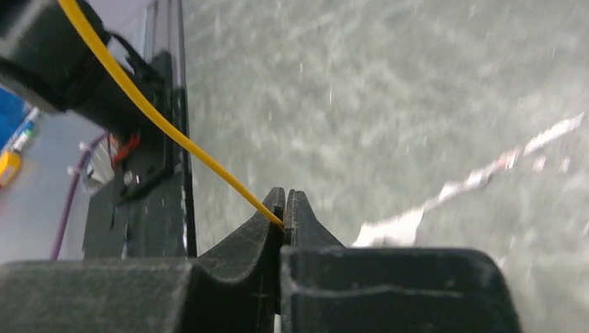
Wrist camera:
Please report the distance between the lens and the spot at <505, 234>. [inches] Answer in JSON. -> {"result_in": 5.7}
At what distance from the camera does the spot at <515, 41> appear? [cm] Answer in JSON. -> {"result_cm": 18.1}
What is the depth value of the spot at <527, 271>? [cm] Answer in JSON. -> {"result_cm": 13.5}
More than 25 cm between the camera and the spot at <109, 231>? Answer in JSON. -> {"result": true}
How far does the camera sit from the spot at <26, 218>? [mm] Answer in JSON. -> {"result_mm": 449}
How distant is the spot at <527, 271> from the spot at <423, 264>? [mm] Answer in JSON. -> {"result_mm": 130}
